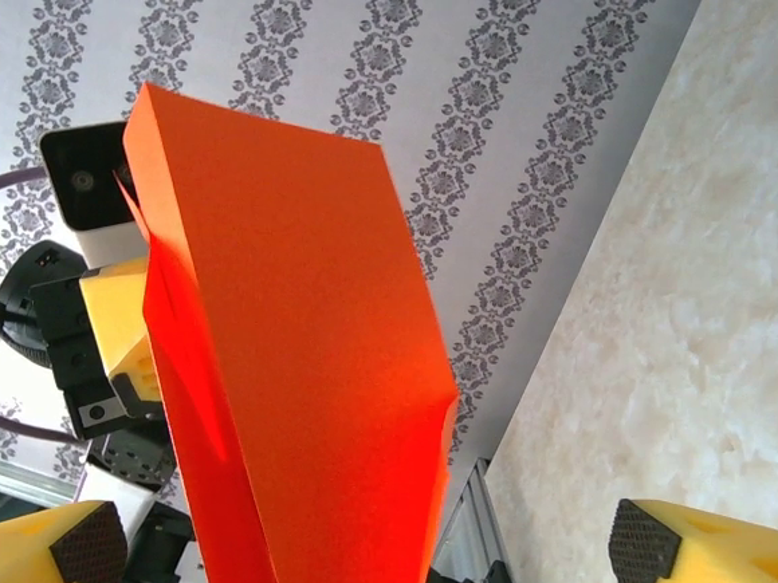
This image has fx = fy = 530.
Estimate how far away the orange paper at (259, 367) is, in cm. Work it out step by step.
Physical span ~ 7.9 cm
Edge pixels: (162, 390), (437, 327)
Apparent span = sqrt((437 - 162)**2 + (390 - 327)**2) = 282 px
Depth = focal length * physical span / apparent span = 530 * 7.9 / 282 = 14.8 cm
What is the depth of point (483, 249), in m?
0.73
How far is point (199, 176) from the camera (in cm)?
13.7
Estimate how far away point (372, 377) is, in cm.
14.5
